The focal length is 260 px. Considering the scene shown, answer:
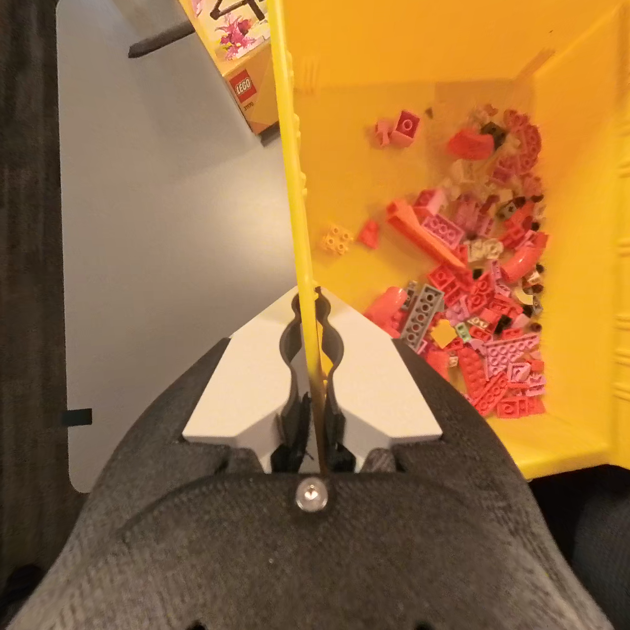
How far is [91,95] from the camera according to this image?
1.279ft

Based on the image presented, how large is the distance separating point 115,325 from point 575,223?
0.468 meters

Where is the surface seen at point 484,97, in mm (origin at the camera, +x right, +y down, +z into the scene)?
(121, -155, 189)

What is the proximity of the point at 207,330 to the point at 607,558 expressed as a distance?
44.0 centimetres

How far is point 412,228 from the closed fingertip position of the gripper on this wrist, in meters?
0.085

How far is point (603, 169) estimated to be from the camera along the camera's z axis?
16.1 centimetres

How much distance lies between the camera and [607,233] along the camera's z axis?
0.165 meters

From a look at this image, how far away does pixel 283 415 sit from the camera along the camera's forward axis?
0.069m

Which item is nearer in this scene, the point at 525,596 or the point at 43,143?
the point at 525,596

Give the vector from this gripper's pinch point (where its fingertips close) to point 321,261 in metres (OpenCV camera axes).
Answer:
(0.005, -0.023, 0.036)

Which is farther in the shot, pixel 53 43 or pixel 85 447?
pixel 53 43

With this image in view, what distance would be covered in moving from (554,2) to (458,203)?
10.7cm

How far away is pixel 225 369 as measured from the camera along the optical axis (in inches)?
3.24

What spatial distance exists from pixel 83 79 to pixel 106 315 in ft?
1.202

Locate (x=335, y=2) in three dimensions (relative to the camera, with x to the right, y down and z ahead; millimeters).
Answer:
(10, -153, 129)

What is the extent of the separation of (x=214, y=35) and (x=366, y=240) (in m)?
0.280

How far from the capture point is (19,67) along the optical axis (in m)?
1.545

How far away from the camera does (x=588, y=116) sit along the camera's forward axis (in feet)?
0.540

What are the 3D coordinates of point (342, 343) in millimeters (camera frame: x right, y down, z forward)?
(10, 10, 95)

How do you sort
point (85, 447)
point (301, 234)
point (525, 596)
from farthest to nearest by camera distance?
point (85, 447)
point (301, 234)
point (525, 596)

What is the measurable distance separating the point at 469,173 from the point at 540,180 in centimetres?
5.4

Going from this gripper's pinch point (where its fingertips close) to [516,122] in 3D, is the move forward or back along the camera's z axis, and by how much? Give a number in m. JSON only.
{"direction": "forward", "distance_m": 0.038}

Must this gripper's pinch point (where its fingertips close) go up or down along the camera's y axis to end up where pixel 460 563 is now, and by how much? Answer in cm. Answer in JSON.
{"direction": "down", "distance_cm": 5.5}

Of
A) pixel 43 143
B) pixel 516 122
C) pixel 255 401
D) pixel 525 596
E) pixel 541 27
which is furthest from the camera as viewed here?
pixel 43 143

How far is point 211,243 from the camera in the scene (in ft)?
1.052

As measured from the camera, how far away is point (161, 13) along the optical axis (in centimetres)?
37.6

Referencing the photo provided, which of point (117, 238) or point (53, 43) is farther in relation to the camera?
point (53, 43)
